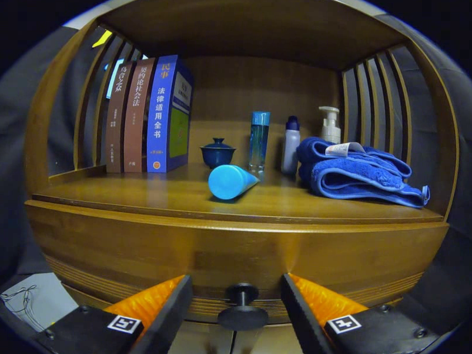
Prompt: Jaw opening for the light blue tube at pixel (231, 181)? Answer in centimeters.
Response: Side to side, the width of the light blue tube at pixel (231, 181) is about 3.7 cm.

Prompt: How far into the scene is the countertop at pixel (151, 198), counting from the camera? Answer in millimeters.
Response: The countertop at pixel (151, 198) has a depth from the camera of 164 mm.

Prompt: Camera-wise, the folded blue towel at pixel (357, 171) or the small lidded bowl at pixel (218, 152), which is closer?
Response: When the folded blue towel at pixel (357, 171) and the small lidded bowl at pixel (218, 152) are compared by distance to the camera, the closer is the folded blue towel.

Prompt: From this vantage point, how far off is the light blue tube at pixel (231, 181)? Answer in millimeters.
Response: Looking through the camera, the light blue tube at pixel (231, 181) is about 166 mm away.

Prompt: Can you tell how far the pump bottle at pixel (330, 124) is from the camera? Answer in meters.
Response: The distance between the lens and the pump bottle at pixel (330, 124) is 0.361 m.

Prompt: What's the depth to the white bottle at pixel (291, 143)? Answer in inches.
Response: The z-distance from the camera to the white bottle at pixel (291, 143) is 14.3 in.

